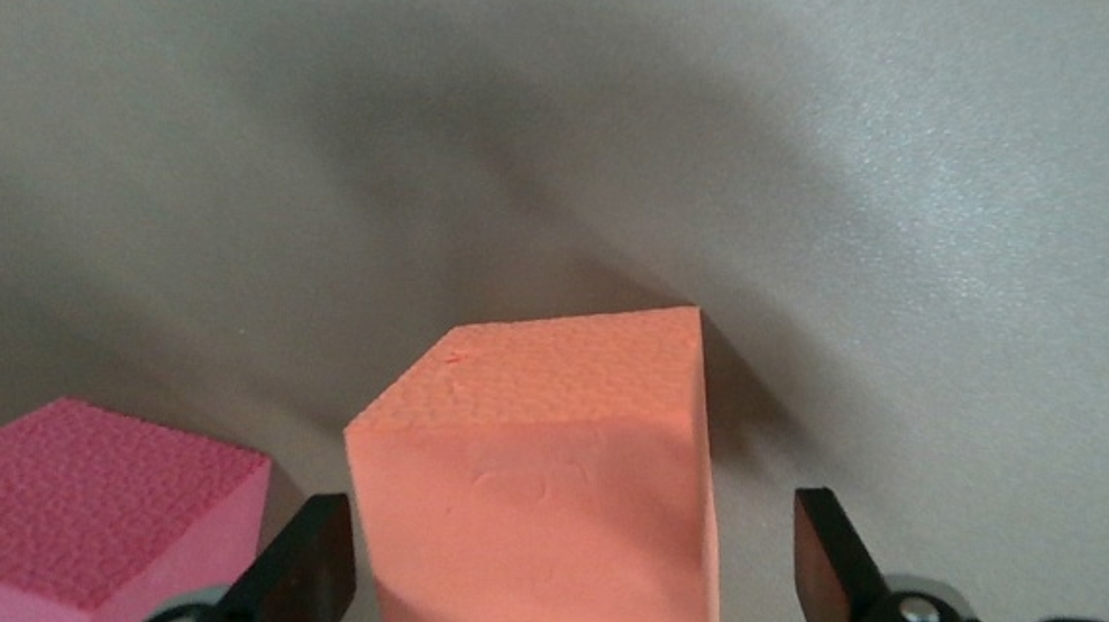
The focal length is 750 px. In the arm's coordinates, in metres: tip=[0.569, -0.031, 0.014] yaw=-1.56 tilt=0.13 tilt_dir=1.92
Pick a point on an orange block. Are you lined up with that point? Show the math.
Orange block: at (532, 467)
Spot straight below the gripper: (575, 502)
Gap right in the image ≈ 0.001 m
Gap up in the image ≈ 0.029 m
Image right, in the arm's axes = (cos(yaw), sin(yaw)) = (cos(-1.56), sin(-1.56)) = (0.011, -1.000)
Image up, in the arm's axes = (-sin(yaw), cos(yaw)) = (1.000, 0.011)
Move = gap right × image right + gap up × image up = 0.001 × (0.011, -1.000) + 0.029 × (1.000, 0.011) = (0.029, -0.001) m
New position = tip + move = (0.569, -0.031) + (0.029, -0.001) = (0.598, -0.032) m
Distance to move = √(0.029² + (-0.001)²) = 0.029 m
Lined up (within 0.02 m)? 0.029 ≥ 0.02, so no
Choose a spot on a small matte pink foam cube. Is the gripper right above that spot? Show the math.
Small matte pink foam cube: at (126, 512)
Spot straight below the gripper: (575, 502)
Gap right in the image ≈ -0.098 m
Gap up in the image ≈ -0.001 m
Image right, in the arm's axes = (cos(yaw), sin(yaw)) = (cos(-1.56), sin(-1.56)) = (0.011, -1.000)
Image up, in the arm's axes = (-sin(yaw), cos(yaw)) = (1.000, 0.011)
Move = gap right × image right + gap up × image up = -0.098 × (0.011, -1.000) + (-0.001) × (1.000, 0.011) = (-0.002, 0.098) m
New position = tip + move = (0.569, -0.031) + (-0.002, 0.098) = (0.567, 0.067) m
Distance to move = √((-0.002)² + 0.098²) = 0.098 m
Lined up (within 0.02 m)? 0.098 ≥ 0.02, so no
